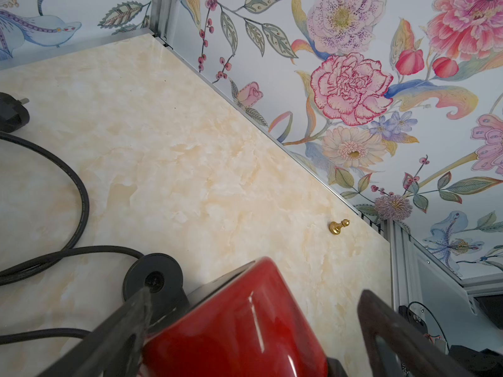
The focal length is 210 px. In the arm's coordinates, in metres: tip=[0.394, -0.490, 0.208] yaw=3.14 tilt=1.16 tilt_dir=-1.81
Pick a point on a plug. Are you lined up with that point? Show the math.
Plug: pixel (6, 114)
Spot straight below the gripper: (256, 303)
Error right in the picture ~ -0.220 m
Error up in the picture ~ 0.176 m
Picture right, in the arm's axes = (cos(yaw), sin(yaw)) = (cos(3.14), sin(3.14)) = (-1.000, 0.002)
Picture up, in the arm's axes = (-sin(yaw), cos(yaw)) = (-0.002, -1.000)
Move = error right * picture right + error up * picture up = -0.220 * (-1.000, 0.002) + 0.176 * (-0.002, -1.000) = (0.220, -0.176) m
Target = tip + move = (0.394, -0.490) + (0.220, -0.176) = (0.614, -0.666) m
Distance to move = sqrt(0.220**2 + (-0.176)**2) = 0.282 m
Lined up (within 0.02 m)? 0.282 >= 0.02, so no
